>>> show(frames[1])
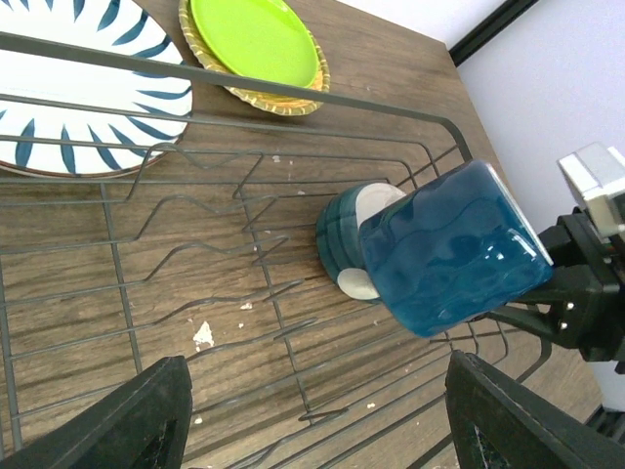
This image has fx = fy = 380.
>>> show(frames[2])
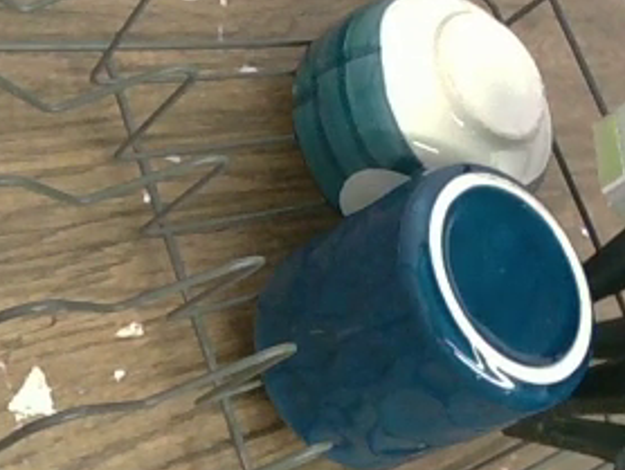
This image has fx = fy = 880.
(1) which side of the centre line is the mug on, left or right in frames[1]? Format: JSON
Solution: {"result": "right"}
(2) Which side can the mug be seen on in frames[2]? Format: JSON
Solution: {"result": "right"}
